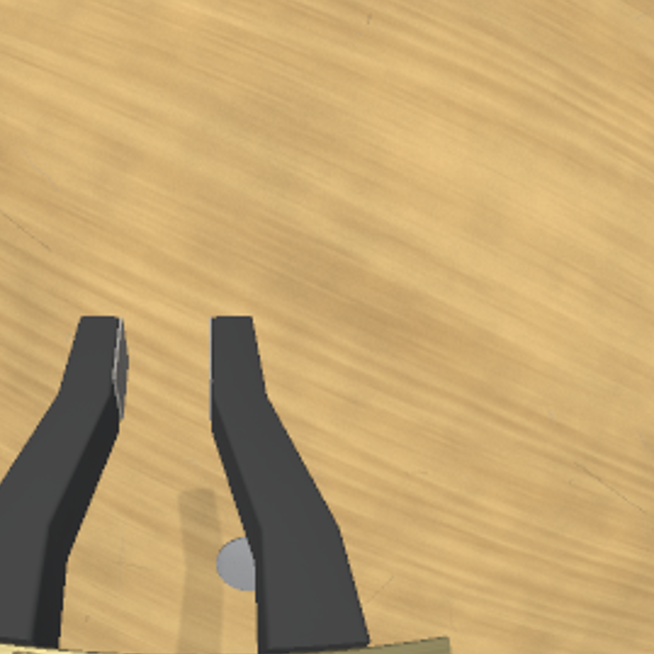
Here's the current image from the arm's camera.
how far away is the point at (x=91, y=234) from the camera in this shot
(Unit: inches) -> 8.6 in.
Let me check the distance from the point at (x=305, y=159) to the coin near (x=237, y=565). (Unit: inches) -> 6.2 in.
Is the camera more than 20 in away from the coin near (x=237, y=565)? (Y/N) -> N.
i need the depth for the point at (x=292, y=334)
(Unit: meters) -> 0.228 m.
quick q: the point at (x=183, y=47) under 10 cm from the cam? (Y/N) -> N.
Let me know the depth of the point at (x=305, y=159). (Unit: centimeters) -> 21.8 cm.
